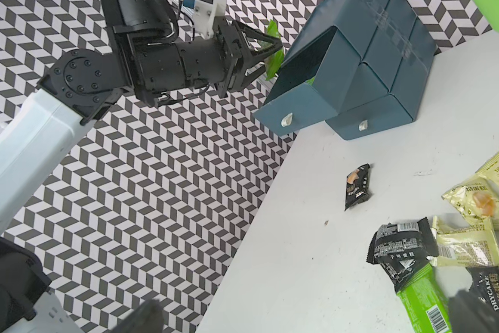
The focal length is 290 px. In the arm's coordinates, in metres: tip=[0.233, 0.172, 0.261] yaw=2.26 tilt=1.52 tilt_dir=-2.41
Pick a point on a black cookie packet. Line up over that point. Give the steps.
Black cookie packet: at (357, 194)
Where the gripper would land: below the image
Error right in the image ≈ -0.081 m
Error up in the image ≈ 0.329 m
Image right, in the arm's axes = (cos(yaw), sin(yaw)) = (cos(2.26), sin(2.26)) = (-0.636, 0.772)
Image up, in the arm's axes = (-sin(yaw), cos(yaw)) = (-0.772, -0.636)
Move = error right × image right + error up × image up = -0.081 × (-0.636, 0.772) + 0.329 × (-0.772, -0.636) = (-0.202, -0.272) m
Target = tip + move = (0.233, 0.172) + (-0.202, -0.272) = (0.031, -0.100) m
Length of the move = √((-0.202)² + (-0.272)²) = 0.339 m
Lined up before moving (within 0.02 m)? 0.339 ≥ 0.02, so no
